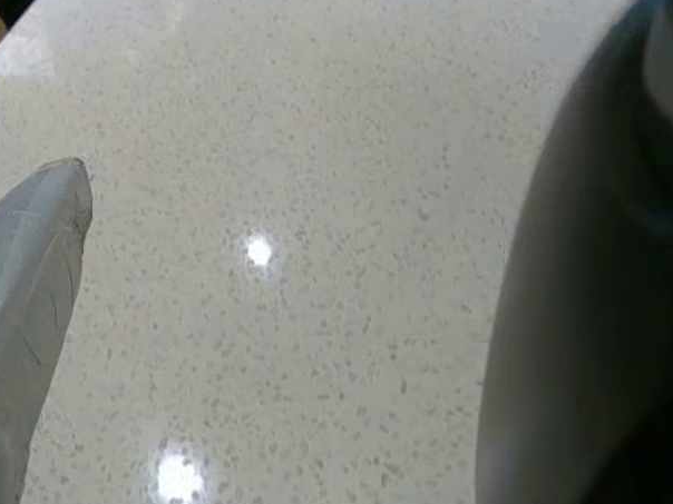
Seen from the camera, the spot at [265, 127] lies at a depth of 0.39 m.
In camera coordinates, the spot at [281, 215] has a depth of 0.35 m.
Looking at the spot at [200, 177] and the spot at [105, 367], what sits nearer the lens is the spot at [105, 367].
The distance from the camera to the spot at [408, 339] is 0.29 m.
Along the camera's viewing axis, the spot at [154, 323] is 0.32 m out.
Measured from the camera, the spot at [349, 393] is 0.28 m away.
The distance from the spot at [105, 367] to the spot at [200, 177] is 0.12 m.
